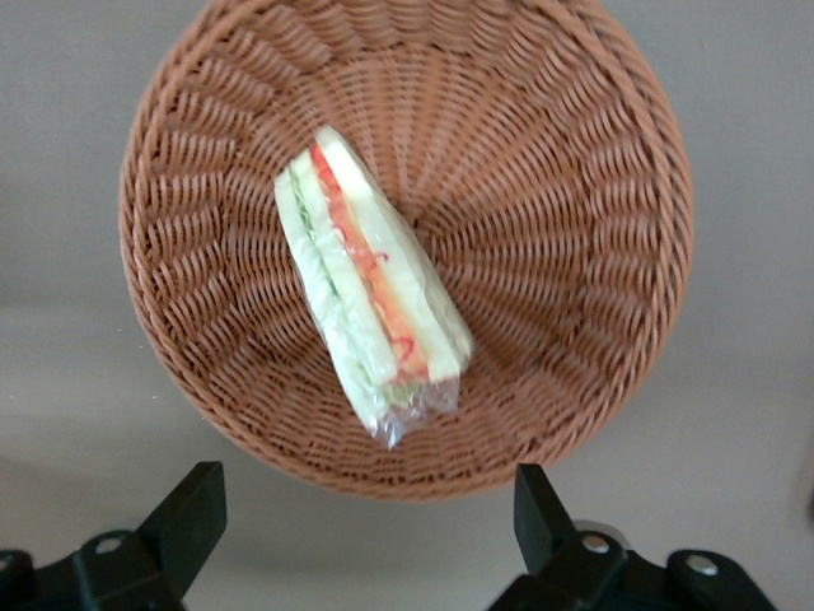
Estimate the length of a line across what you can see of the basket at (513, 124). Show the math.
Actual size ≈ 29.1 cm
Edge pixels: (122, 250), (689, 250)
Size in the image = 689 − 122 = 567 px
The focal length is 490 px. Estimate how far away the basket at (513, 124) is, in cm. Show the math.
Depth = focal length × actual size ÷ size in the image = 490 × 29.1 ÷ 567 = 25.1 cm
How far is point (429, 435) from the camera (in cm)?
31.7
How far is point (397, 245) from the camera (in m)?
0.217
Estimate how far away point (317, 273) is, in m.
0.227
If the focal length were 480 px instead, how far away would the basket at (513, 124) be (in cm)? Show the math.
Depth = focal length × actual size ÷ size in the image = 480 × 29.1 ÷ 567 = 24.6 cm
